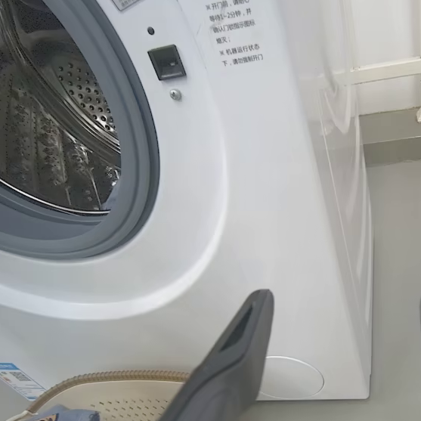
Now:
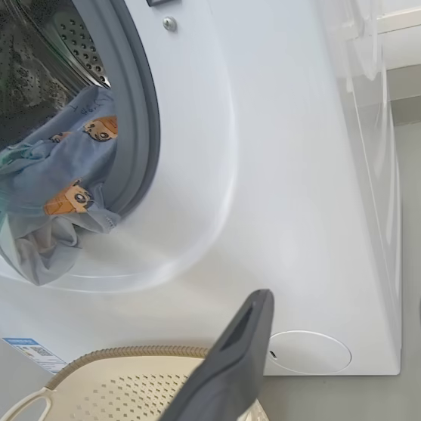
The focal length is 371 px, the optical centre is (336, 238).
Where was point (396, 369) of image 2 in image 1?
[365, 394]
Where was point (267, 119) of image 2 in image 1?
[254, 173]
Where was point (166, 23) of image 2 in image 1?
[173, 94]
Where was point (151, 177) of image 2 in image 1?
[147, 216]
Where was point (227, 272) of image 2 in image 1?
[212, 301]
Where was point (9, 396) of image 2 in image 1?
out of view
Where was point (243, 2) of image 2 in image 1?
[239, 85]
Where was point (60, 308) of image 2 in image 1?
[45, 333]
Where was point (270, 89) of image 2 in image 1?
[259, 150]
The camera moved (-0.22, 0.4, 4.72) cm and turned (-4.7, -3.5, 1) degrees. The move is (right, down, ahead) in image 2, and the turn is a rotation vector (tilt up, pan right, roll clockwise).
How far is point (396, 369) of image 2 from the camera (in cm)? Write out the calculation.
Same point in image 1: (365, 394)
Lens distortion: small
Without the rotation = (365, 394) rotated by (4.7, 3.5, -1) degrees = (389, 360)
Shift in y = 360 - 369 = -9 px, too small to triangulate
Depth by eye ≈ 44.5 cm
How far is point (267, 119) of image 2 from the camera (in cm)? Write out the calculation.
Same point in image 1: (254, 173)
Lens distortion: small
Without the rotation = (254, 173) rotated by (4.7, 3.5, -1) degrees = (275, 143)
Shift in y = 143 - 119 = 24 px
Pixels from centre = 143 - 238 = -95 px
Depth = (focal length * move down - pixels from centre * move ahead) / shift = (371 * 0.4 - (-95) * 4.72) / 24 = (148.4 - (-448.4)) / 24 = 596.8 / 24 = 24.9 cm
